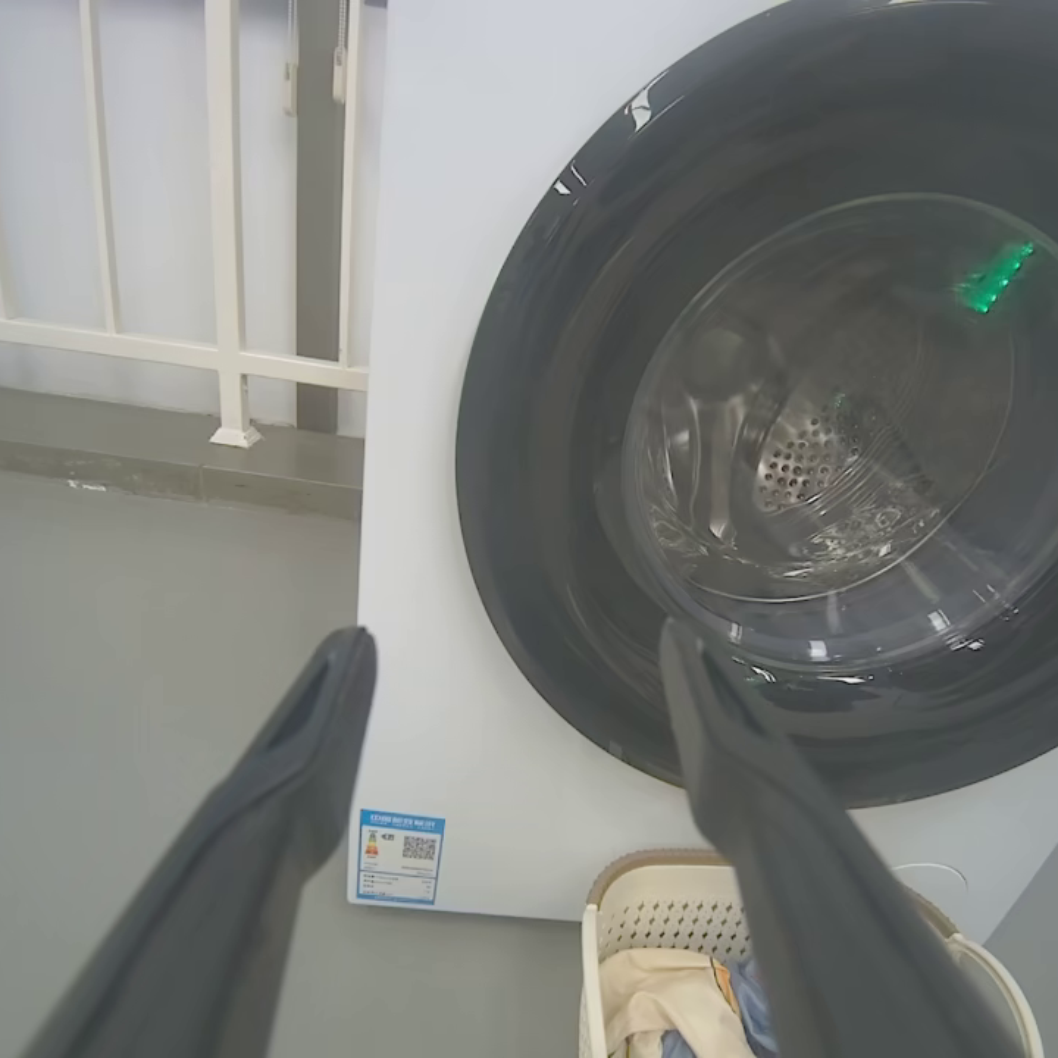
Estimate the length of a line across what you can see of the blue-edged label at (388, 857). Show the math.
Physical span ≈ 6.3 cm
Edge pixels: (357, 854), (438, 863)
Span in the image = √((438 - 357)² + (863 - 854)²) = 81 px
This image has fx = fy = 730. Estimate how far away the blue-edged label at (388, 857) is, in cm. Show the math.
Distance = focal length · physical span / span in the image = 730 · 6.3 / 81 = 56.8 cm
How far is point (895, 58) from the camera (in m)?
0.320
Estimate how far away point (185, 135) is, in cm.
101.0
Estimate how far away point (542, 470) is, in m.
0.400
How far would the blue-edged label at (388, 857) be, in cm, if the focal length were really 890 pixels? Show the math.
Distance = focal length · physical span / span in the image = 890 · 6.3 / 81 = 69.2 cm
